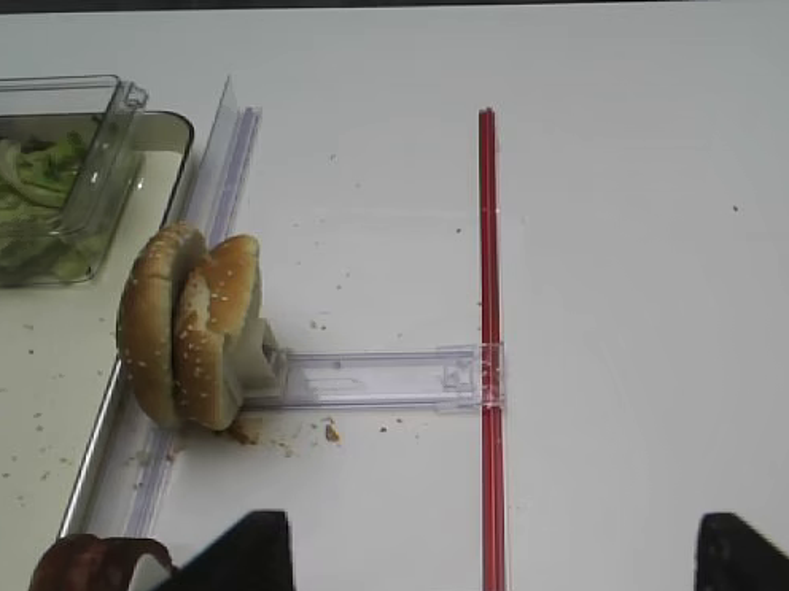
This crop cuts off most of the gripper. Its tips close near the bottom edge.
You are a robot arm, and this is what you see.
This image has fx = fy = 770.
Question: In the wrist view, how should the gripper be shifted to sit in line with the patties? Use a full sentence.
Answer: Centering the claw on the patties means moving it 14.7cm left and 10.4cm down.

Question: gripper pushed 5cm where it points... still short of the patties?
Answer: yes

